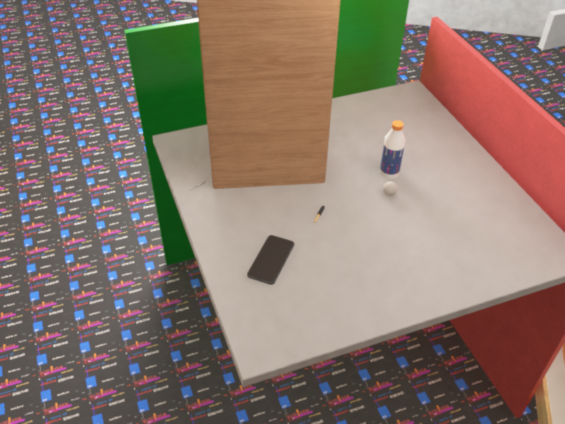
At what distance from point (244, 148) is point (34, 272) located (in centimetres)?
132.4

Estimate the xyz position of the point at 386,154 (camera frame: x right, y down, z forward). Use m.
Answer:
(0.290, -0.161, 1.739)

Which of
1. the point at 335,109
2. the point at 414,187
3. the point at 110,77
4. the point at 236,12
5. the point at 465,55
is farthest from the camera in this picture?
the point at 110,77

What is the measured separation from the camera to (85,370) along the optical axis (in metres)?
2.215

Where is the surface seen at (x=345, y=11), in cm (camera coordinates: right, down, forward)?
(20.6, -66.0, 205.6)

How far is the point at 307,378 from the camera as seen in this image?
220.5cm

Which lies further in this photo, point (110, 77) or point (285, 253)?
point (110, 77)

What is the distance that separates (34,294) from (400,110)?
1.566 m

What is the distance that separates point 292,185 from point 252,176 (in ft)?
0.387

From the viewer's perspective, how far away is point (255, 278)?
1512 millimetres

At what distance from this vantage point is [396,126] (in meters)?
1.680

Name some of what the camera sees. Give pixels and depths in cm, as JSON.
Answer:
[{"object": "bottle", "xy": [393, 151], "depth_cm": 172.2}, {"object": "ball", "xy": [390, 188], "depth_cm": 171.1}]

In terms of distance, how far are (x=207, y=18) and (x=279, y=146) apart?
0.409m

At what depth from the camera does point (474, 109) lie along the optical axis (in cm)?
191.4

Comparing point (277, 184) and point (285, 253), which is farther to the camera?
point (277, 184)

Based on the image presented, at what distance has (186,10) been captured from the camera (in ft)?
13.637

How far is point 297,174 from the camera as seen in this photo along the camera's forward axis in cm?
174.0

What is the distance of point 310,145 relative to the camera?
1672 millimetres
